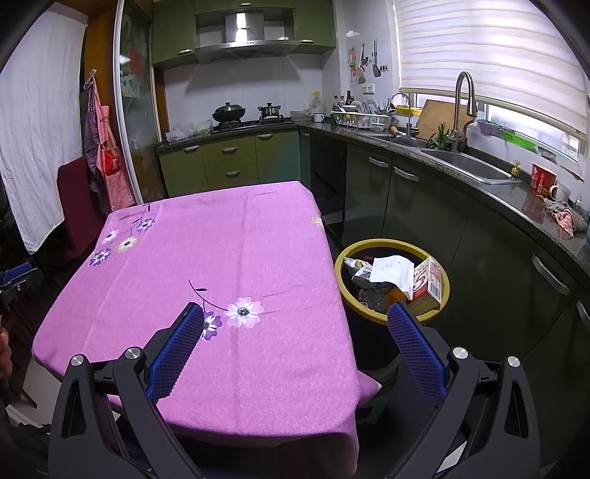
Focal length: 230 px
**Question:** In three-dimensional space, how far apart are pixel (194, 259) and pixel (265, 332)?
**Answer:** 21.3 cm

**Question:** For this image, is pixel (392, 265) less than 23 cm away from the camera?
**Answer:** no

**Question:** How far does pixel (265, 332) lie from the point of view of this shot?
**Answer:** 26.1 cm

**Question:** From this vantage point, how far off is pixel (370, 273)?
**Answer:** 39.1 cm

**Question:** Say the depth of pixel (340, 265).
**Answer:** 42.6 cm

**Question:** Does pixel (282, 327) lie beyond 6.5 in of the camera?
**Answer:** yes

